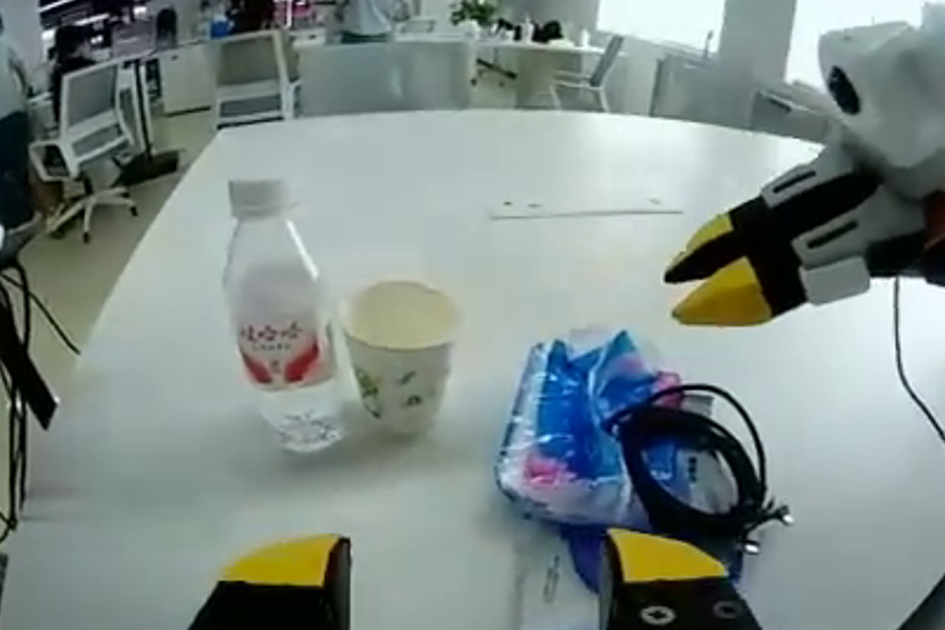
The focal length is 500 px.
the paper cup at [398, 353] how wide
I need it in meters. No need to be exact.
0.06 meters.

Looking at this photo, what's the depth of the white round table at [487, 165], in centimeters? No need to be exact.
76 centimeters.

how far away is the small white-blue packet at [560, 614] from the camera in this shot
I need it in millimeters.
212 millimeters.

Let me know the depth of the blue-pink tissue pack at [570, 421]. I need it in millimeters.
294 millimeters.

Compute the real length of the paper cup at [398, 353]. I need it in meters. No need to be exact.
0.10 meters.

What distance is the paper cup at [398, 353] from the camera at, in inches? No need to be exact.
10 inches.

